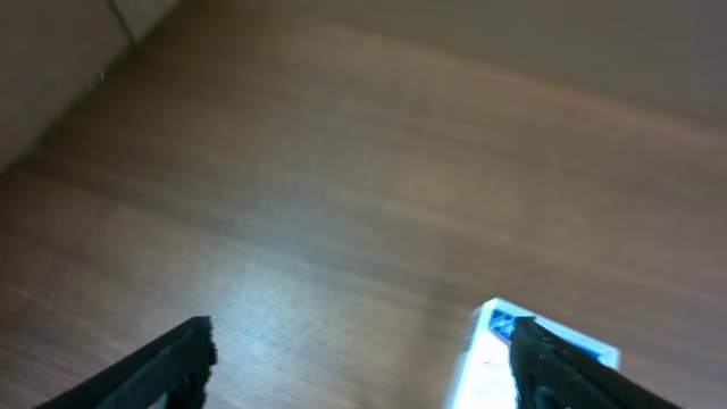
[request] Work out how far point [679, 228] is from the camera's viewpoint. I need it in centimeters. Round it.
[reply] Roughly 30 centimeters.
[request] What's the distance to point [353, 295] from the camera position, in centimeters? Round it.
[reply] About 27 centimeters from the camera.
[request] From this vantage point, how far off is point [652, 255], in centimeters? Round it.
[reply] The camera is 29 centimeters from point [652, 255].
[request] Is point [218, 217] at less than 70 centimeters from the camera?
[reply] Yes.
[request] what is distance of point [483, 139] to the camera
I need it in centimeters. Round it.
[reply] I'd estimate 34 centimeters.
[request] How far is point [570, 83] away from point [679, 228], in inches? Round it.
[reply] About 6 inches apart.
